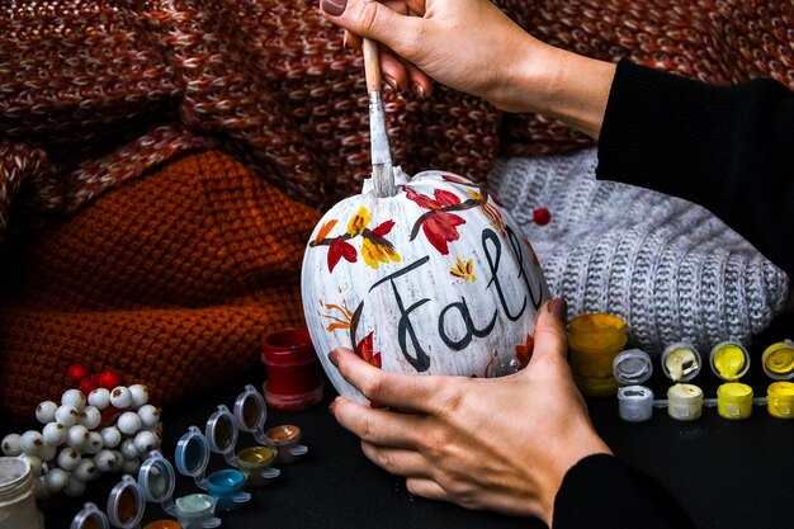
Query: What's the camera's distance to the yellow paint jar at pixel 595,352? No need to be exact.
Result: I'd estimate 0.87 m.
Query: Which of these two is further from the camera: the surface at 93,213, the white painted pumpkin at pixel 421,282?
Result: the surface at 93,213
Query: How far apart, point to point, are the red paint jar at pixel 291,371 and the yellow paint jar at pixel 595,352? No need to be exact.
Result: Roughly 0.18 m.
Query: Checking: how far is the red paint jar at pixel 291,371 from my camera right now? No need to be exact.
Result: Roughly 0.87 m.
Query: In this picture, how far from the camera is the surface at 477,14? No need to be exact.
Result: Depth: 0.84 m.
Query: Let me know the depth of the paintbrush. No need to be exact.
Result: Somewhere near 0.81 m.
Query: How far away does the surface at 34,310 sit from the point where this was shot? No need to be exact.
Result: About 0.89 m from the camera.
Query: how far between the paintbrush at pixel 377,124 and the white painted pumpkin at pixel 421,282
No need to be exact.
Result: Looks like 0.10 m.
